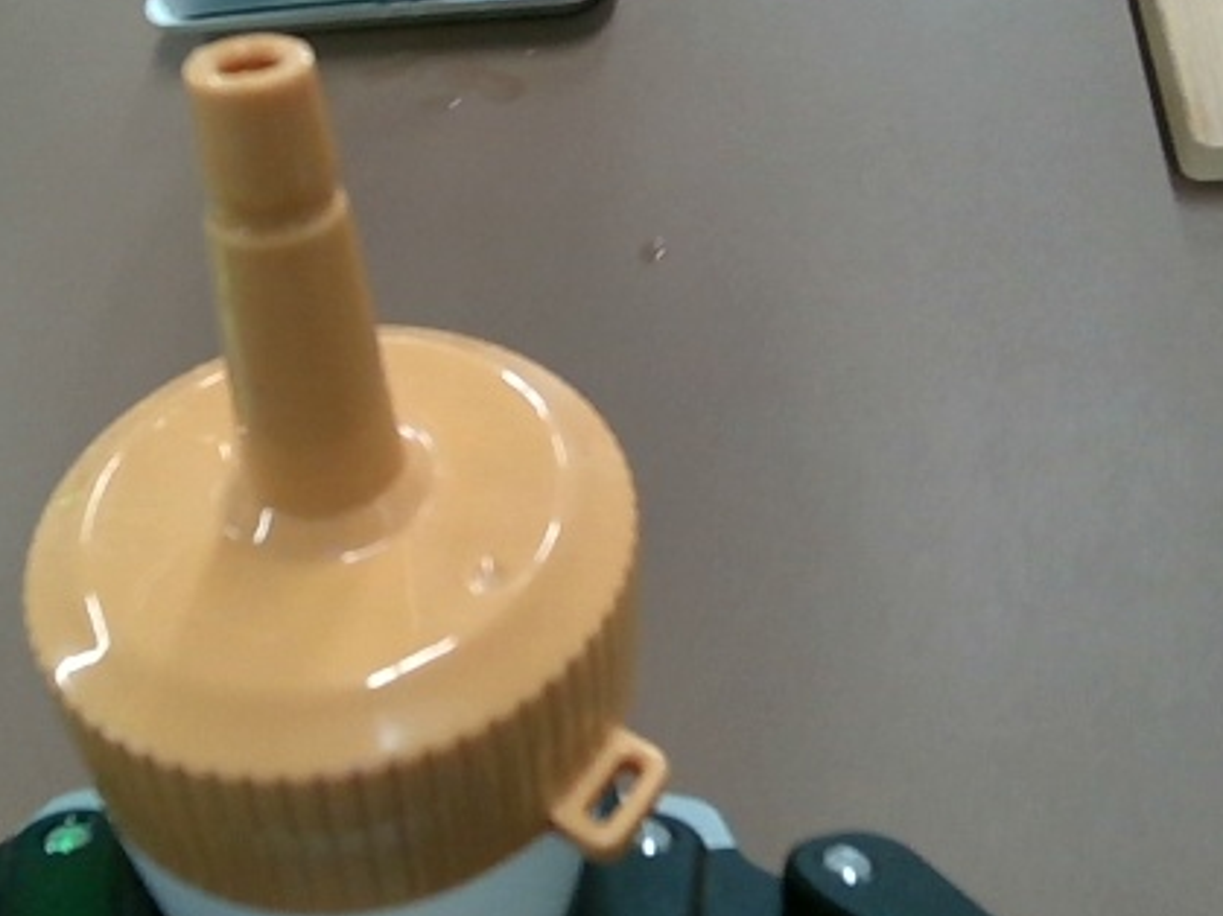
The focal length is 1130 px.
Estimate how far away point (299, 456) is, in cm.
8.8
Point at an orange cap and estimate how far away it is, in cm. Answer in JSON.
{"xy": [331, 579], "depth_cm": 8.8}
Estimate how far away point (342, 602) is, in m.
0.086
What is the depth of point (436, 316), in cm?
37.8
